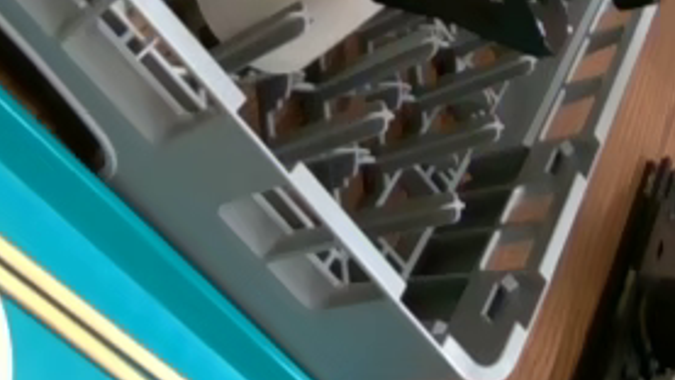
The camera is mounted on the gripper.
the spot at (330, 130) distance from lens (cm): 34.4
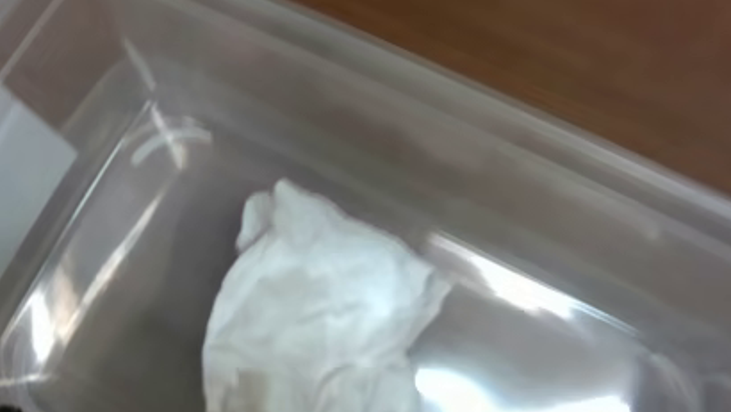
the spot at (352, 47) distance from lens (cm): 18.1
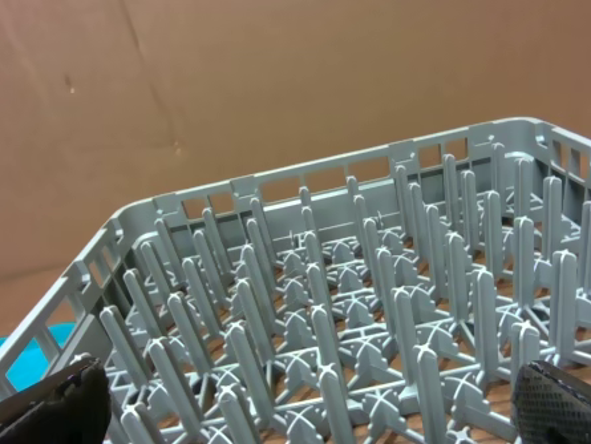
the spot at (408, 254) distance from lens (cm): 45.1
